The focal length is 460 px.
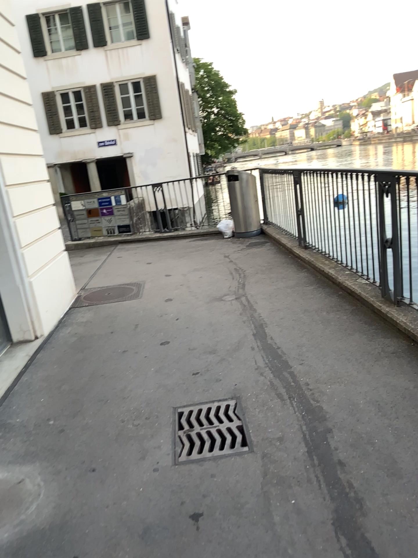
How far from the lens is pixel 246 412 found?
2.65 metres

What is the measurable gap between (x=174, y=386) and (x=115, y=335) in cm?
121

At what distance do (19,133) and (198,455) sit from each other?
3500 millimetres

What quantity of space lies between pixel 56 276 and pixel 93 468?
9.86 feet

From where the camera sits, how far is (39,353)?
391 centimetres

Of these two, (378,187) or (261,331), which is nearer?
(378,187)

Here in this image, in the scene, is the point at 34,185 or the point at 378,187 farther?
the point at 34,185

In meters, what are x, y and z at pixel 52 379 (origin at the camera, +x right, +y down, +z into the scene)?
(-1.15, 0.74, 3.37)

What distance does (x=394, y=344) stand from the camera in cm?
316

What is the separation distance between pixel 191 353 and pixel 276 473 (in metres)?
1.55

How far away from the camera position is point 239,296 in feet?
15.6

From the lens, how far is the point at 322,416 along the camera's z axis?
2.48 meters

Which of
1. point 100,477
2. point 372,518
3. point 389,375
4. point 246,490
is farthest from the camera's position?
point 389,375

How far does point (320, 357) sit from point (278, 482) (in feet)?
4.07

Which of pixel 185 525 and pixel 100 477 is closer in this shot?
pixel 185 525

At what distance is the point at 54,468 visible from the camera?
2.36 metres

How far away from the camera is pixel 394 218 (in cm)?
335

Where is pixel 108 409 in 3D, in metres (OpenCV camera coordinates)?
(-0.62, 0.82, 2.86)

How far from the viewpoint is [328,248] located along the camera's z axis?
195 inches

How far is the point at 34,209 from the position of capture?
4.68 meters

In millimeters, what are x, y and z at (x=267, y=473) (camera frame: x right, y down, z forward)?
(265, 893, 2119)

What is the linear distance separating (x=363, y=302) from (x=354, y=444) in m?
1.99

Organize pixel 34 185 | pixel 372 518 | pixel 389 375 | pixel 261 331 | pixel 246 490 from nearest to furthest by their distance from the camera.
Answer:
pixel 372 518
pixel 246 490
pixel 389 375
pixel 261 331
pixel 34 185
